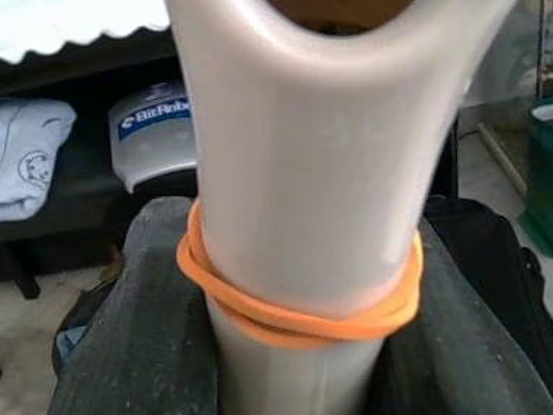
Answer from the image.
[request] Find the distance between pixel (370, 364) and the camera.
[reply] About 2.7 inches.
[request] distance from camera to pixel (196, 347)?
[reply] About 2.5 inches.
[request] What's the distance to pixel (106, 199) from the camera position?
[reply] About 34.7 inches.
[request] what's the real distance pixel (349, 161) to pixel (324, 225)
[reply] About 0.3 inches.
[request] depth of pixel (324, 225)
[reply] About 2.8 inches.
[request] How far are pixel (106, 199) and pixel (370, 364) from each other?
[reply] About 33.7 inches.
